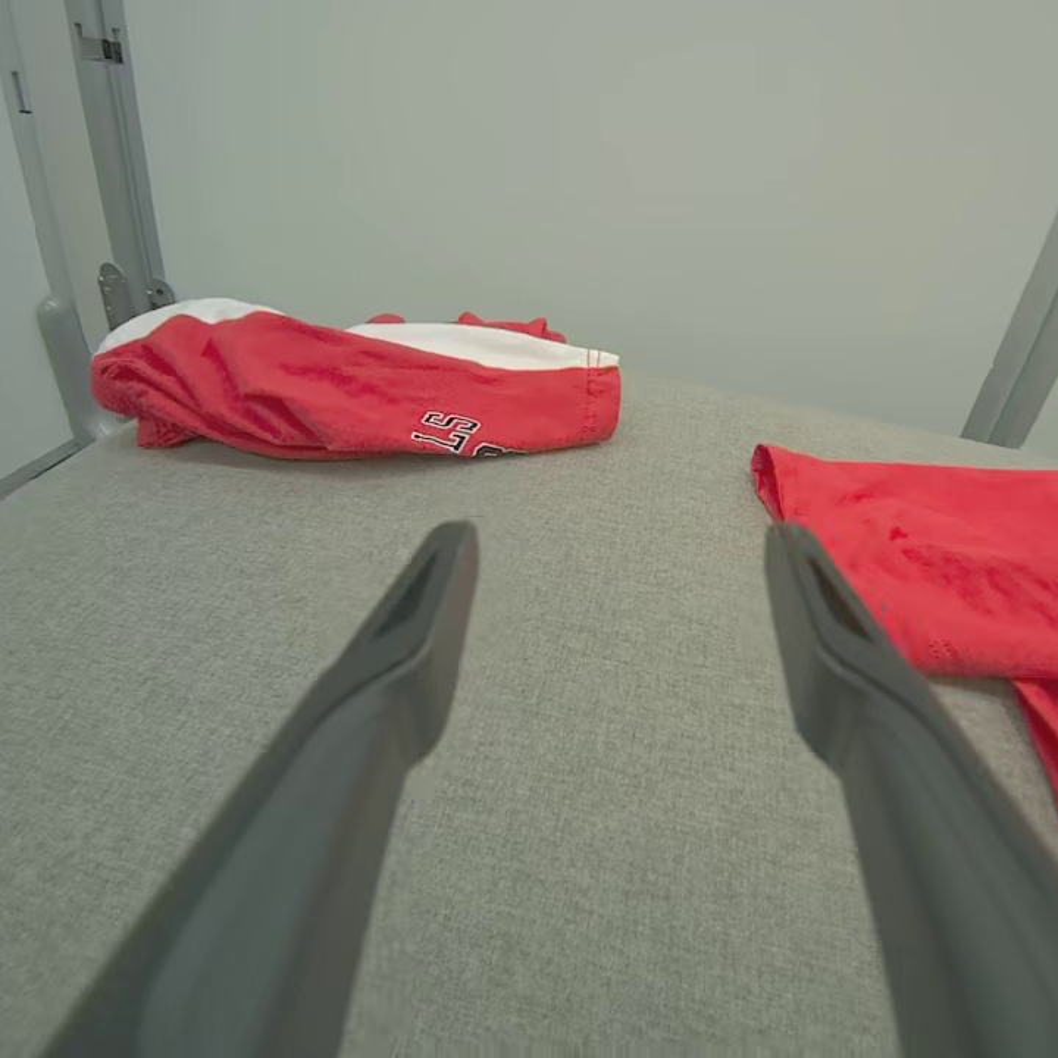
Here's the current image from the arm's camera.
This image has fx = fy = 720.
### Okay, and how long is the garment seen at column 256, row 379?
approximately 25.1 cm

